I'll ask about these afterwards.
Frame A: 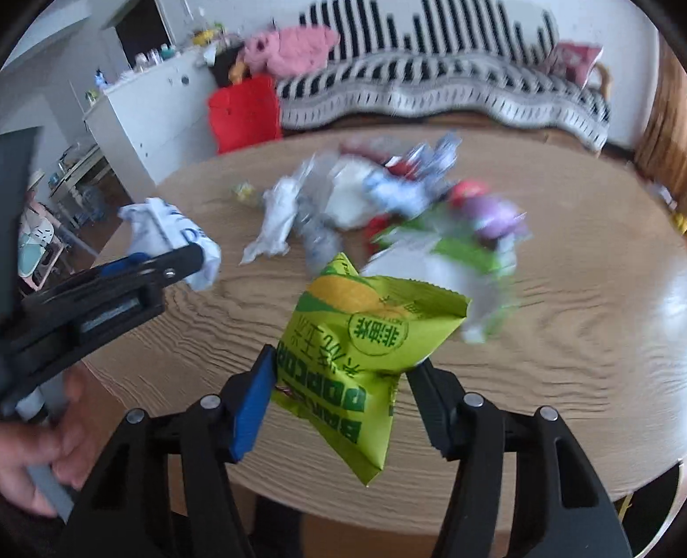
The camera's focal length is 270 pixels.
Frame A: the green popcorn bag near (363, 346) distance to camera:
0.09 meters
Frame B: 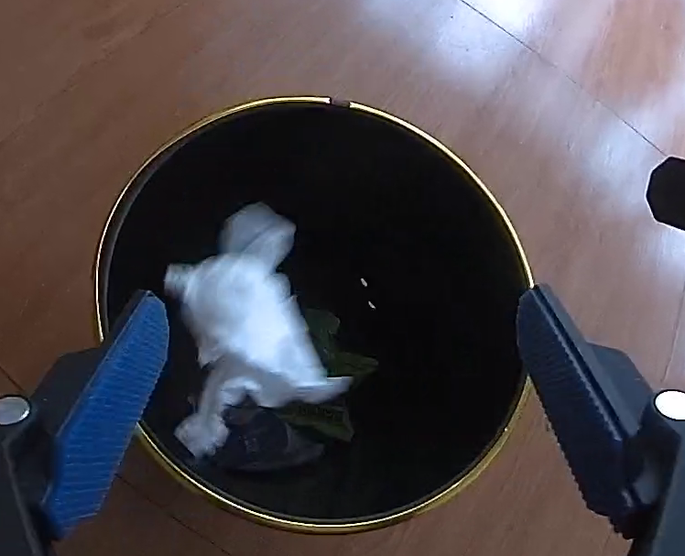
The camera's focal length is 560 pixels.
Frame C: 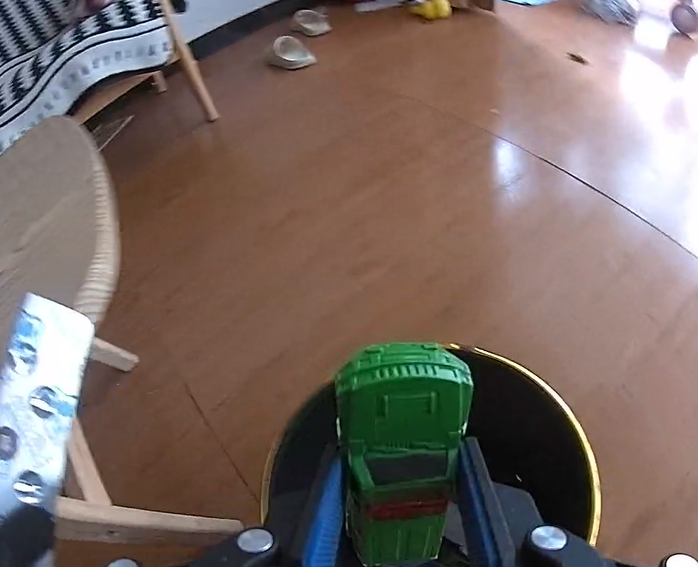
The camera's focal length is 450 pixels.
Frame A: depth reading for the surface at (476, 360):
0.17 meters
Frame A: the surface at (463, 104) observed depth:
0.75 meters
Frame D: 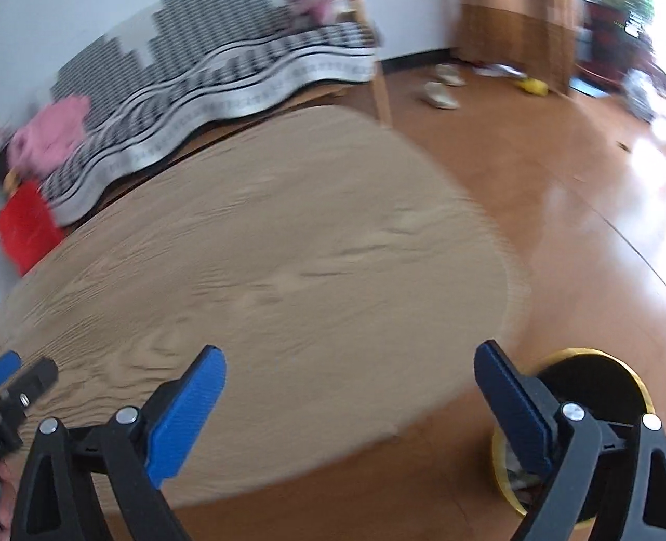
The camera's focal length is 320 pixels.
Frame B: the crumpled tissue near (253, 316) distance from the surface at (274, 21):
0.45 meters
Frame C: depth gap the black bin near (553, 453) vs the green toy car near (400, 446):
0.21 meters
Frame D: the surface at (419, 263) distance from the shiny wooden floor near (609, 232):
0.89 meters
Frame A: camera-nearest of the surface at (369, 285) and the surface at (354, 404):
the surface at (354, 404)
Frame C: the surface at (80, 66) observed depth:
0.89 meters
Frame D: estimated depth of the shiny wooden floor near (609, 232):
0.69 meters
